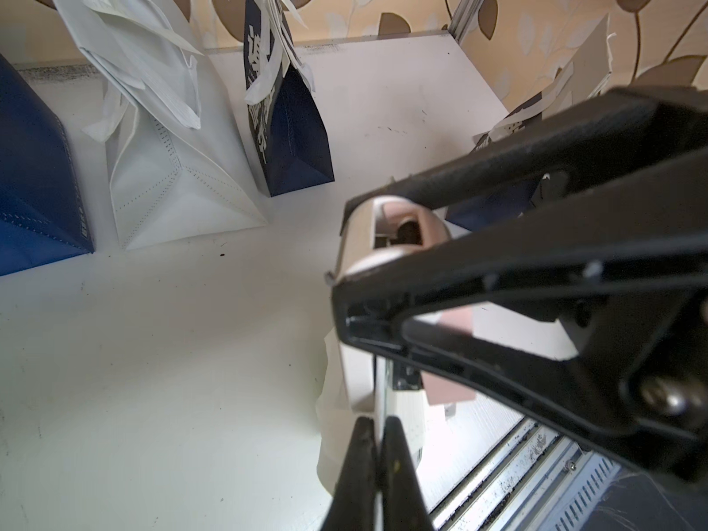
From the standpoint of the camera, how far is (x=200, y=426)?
1.041 feet

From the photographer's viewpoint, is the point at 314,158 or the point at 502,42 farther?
the point at 502,42

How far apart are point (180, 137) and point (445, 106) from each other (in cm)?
52.8

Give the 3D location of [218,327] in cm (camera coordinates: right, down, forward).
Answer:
(-15.4, 6.7, 35.6)

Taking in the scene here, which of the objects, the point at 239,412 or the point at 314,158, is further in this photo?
the point at 314,158

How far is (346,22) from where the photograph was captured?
60.6 cm

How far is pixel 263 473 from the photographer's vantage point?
31.2 cm

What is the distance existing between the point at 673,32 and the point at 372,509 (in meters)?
0.759

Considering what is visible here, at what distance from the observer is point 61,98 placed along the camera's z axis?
16.73 inches

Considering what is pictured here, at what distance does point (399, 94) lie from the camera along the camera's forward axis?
58.3 centimetres

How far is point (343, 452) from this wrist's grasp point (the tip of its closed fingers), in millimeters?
47

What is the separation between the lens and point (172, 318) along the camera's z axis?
350 mm

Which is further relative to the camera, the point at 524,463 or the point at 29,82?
the point at 29,82

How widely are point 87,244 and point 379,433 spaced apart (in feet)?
1.339

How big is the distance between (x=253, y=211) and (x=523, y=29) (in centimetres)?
70.7

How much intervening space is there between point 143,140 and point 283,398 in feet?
0.888

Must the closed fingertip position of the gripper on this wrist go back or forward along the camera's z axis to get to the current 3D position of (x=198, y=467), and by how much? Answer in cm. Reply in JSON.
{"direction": "forward", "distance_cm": 20.9}

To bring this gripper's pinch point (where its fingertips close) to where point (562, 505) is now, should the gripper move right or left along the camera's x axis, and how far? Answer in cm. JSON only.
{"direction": "right", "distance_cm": 25.5}

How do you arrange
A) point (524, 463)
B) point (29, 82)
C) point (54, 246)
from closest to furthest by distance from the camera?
1. point (54, 246)
2. point (524, 463)
3. point (29, 82)

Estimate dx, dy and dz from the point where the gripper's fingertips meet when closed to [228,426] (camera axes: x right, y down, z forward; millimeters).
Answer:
(-137, 107, 227)

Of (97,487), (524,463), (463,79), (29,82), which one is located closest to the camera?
(97,487)

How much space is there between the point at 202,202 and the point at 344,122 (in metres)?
0.285

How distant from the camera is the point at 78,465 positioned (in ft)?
0.950

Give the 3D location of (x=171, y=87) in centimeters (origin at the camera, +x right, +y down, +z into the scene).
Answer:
(-15.6, -14.4, 26.9)

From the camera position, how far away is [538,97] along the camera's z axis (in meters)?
0.386

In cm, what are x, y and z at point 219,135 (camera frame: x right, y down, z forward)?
(-14.3, -13.2, 33.4)

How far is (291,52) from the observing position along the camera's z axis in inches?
11.27
